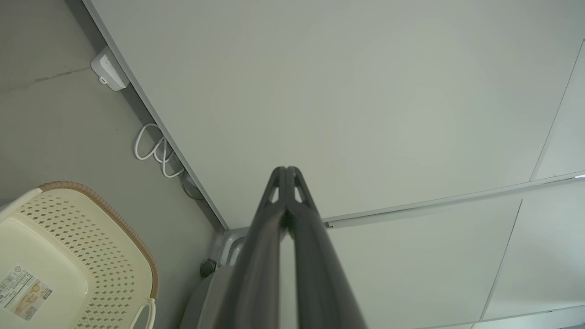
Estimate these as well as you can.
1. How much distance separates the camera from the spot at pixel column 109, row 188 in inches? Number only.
21.3
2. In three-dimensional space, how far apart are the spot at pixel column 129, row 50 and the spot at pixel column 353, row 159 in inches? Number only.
27.6
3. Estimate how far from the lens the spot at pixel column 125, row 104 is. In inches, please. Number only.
25.2
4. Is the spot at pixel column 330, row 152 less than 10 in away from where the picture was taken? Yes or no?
No
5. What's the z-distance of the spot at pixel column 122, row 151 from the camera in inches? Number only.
23.7
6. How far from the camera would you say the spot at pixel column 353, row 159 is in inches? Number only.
28.9
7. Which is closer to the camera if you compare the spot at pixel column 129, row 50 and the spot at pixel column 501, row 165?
spot at pixel column 129, row 50
